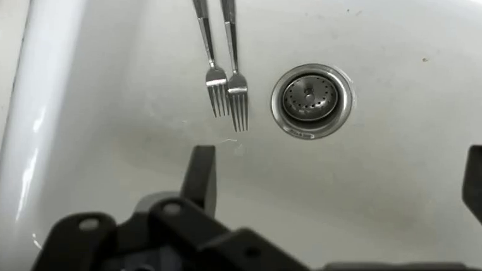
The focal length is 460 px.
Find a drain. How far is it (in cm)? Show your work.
Pixel: (310, 99)
Endpoints: (271, 101), (351, 101)
Apparent span = 351 - 271 = 80 px
Physical span ≈ 11.2 cm
Depth = focal length × physical span / apparent span = 460 × 11.2 / 80 = 64.4 cm
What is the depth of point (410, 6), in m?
0.600
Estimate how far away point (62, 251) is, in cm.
9.8
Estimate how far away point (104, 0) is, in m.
0.470
